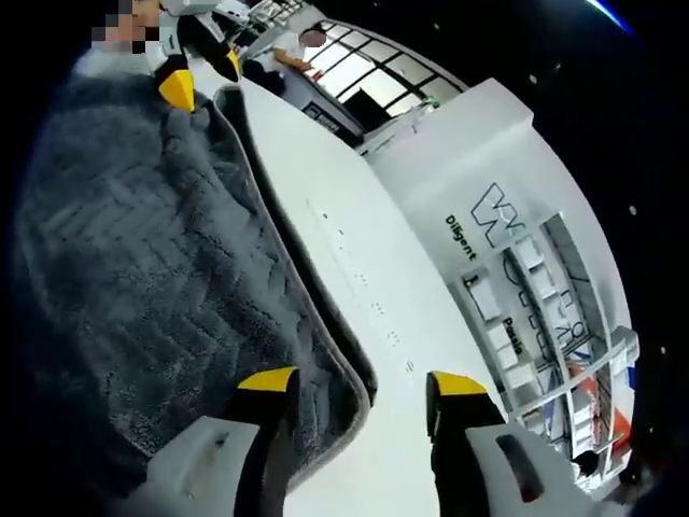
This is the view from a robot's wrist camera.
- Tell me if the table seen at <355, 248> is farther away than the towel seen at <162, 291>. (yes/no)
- Yes.
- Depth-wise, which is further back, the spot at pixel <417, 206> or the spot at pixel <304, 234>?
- The spot at pixel <417, 206>.
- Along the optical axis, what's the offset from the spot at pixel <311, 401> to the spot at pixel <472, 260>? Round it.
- 2.1 m.
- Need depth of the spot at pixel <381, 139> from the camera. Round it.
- 2.1 m.
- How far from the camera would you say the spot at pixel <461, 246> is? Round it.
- 2.3 m.
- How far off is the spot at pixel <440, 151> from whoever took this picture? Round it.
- 2.1 m.
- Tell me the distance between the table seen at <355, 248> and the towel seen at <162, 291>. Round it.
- 0.3 m.
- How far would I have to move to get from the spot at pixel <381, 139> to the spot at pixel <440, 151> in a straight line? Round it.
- 0.7 m.
